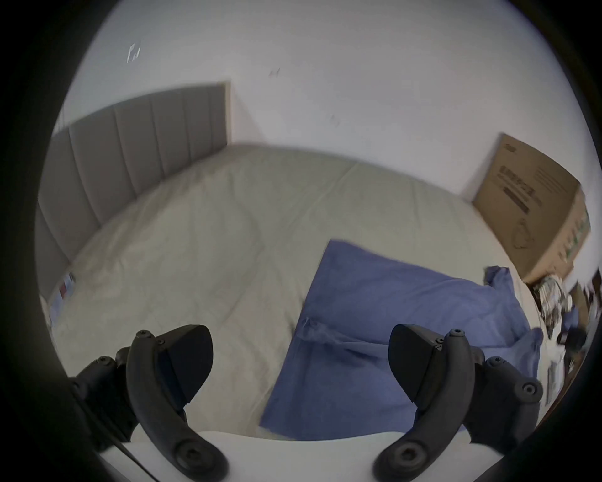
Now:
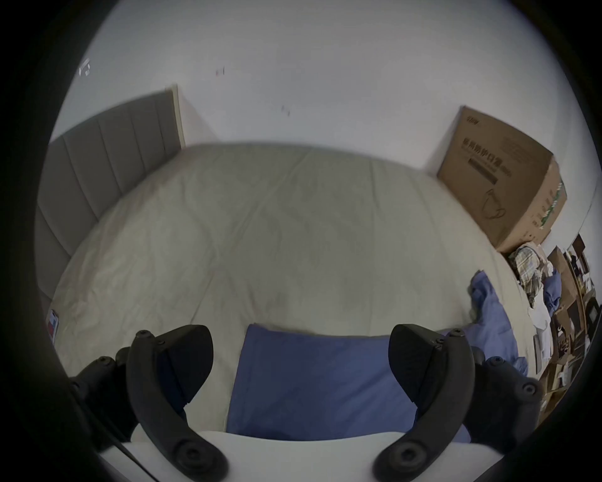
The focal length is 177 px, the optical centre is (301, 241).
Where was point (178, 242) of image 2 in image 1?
[224, 230]
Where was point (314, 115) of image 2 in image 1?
[362, 129]
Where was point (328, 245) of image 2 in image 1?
[374, 255]
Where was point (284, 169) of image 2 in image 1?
[331, 178]
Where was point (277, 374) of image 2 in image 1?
[315, 374]
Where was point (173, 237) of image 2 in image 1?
[219, 225]
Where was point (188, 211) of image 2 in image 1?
[236, 202]
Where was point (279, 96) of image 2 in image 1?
[329, 107]
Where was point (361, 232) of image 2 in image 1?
[405, 248]
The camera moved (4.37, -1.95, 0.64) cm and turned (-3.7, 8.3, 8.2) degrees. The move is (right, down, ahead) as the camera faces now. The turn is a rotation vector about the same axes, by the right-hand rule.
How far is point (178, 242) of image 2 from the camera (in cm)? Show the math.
Same point in image 1: (224, 230)
Lens distortion: too large to triangulate
Estimated depth ≈ 30.9 cm
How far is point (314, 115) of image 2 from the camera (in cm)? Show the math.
Same point in image 1: (362, 129)
Lens distortion: too large to triangulate
Estimated depth ≈ 69.8 cm
